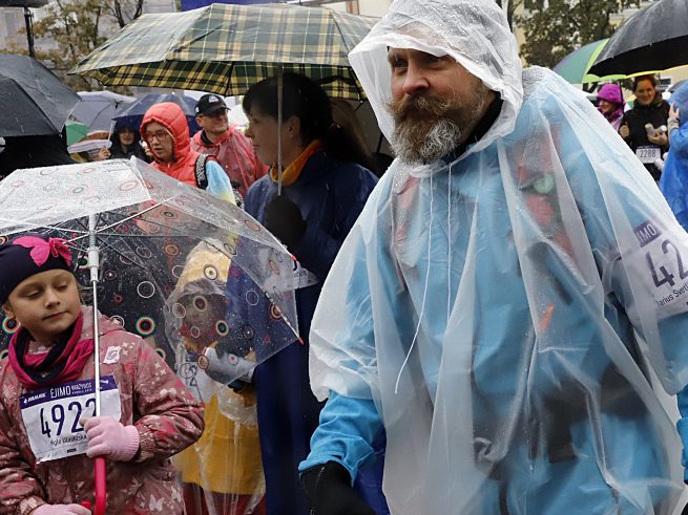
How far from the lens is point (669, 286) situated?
7.24 ft

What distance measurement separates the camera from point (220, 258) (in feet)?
11.9

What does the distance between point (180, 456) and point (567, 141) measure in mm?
2281

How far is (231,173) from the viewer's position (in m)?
8.33

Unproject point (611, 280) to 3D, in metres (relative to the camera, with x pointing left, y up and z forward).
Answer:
(-0.55, -0.05, 2.28)

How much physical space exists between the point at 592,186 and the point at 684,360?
39 centimetres

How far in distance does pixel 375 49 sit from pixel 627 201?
0.74 metres

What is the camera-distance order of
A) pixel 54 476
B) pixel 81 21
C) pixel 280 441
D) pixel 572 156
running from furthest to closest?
pixel 81 21 → pixel 280 441 → pixel 54 476 → pixel 572 156

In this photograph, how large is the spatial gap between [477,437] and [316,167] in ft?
5.85

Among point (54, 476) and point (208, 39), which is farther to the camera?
point (208, 39)

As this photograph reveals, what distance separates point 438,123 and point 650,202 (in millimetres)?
467

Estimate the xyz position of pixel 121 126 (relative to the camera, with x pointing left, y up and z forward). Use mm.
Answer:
(2295, 1355, 11705)

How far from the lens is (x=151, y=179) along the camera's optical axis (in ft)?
11.2

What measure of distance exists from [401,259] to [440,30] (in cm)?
49

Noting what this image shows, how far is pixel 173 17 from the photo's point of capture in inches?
167

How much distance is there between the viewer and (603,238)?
2.26m

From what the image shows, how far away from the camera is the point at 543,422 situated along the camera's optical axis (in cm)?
222

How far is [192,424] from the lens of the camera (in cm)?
315

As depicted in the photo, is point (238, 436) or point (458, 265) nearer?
point (458, 265)

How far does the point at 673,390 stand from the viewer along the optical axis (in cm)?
222

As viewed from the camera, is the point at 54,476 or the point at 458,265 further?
the point at 54,476

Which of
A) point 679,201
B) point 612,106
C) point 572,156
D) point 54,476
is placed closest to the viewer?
point 572,156

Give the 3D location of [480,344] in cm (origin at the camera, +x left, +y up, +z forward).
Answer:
(-27, -18, 225)
